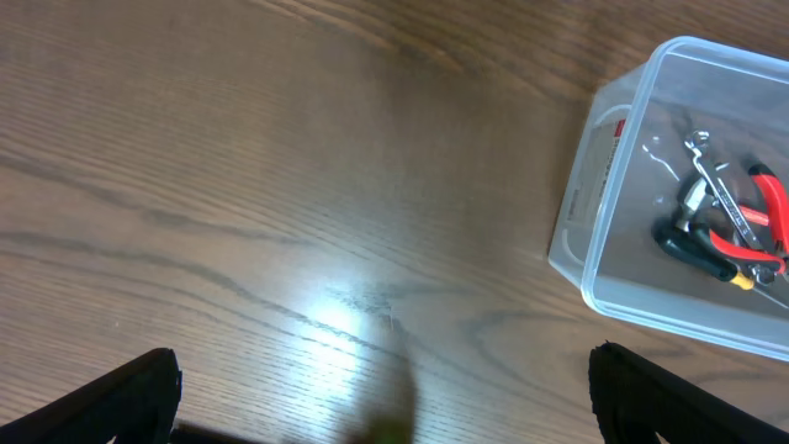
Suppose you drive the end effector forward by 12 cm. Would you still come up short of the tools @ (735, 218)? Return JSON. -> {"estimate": true}
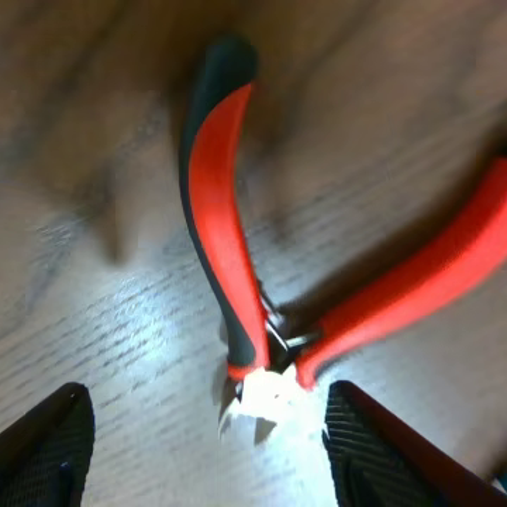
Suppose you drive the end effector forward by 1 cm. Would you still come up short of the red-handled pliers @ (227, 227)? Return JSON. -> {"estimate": true}
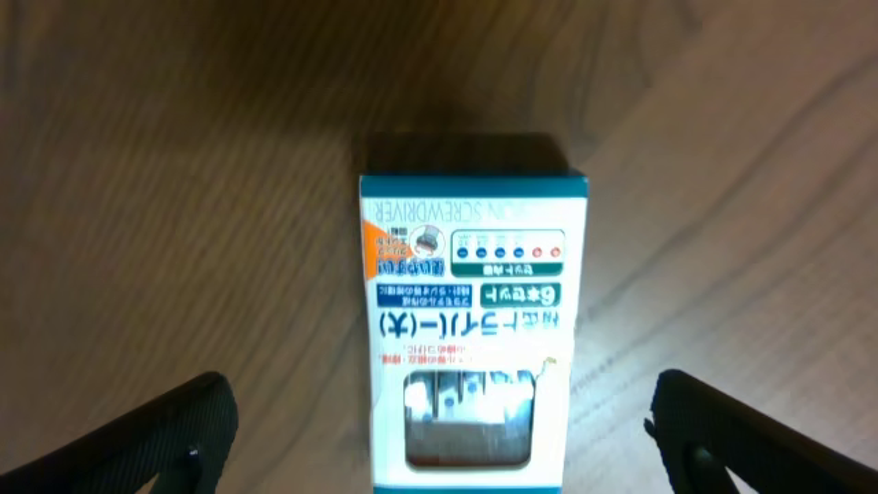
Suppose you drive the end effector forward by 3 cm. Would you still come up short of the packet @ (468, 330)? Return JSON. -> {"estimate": true}
